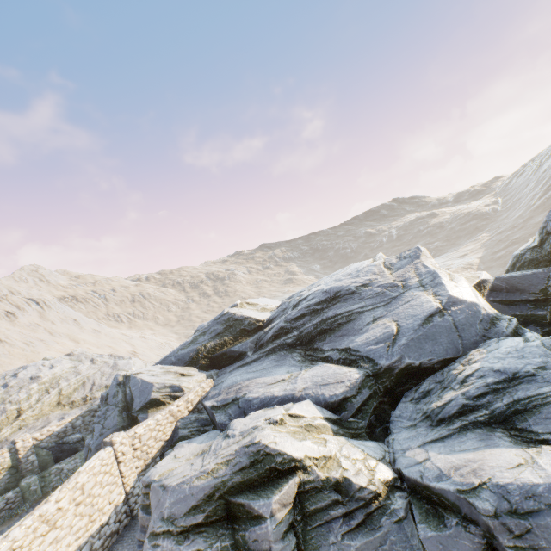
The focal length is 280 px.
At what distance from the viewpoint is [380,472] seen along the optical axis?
789 centimetres

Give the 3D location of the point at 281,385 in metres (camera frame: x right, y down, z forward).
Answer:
(0.29, 4.88, 12.25)

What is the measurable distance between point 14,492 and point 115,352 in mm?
57985

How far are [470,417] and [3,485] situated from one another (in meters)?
22.3

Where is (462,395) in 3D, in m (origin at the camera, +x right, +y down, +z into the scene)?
(5.77, 3.70, 8.49)

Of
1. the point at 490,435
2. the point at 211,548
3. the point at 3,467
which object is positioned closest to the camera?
the point at 211,548

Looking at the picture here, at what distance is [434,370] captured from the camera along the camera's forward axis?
10.7 m

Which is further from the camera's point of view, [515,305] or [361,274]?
[361,274]

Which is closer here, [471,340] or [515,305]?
[471,340]

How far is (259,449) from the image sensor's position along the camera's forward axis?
7602 mm

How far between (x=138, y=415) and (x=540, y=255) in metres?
22.2

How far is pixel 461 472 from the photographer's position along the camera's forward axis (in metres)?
6.55

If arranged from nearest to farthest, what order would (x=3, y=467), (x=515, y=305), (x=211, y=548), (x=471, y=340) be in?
1. (x=211, y=548)
2. (x=471, y=340)
3. (x=515, y=305)
4. (x=3, y=467)

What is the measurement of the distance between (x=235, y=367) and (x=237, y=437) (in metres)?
9.50

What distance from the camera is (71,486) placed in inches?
369

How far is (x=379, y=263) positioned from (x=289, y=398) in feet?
36.3

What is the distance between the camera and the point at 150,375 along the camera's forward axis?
17078 mm

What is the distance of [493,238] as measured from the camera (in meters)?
76.2

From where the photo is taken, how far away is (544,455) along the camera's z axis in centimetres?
614

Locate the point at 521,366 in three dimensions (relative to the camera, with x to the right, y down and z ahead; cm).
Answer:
(731, 270, 820)

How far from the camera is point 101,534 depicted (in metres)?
9.88

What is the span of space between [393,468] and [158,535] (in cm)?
653

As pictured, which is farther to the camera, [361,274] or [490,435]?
[361,274]
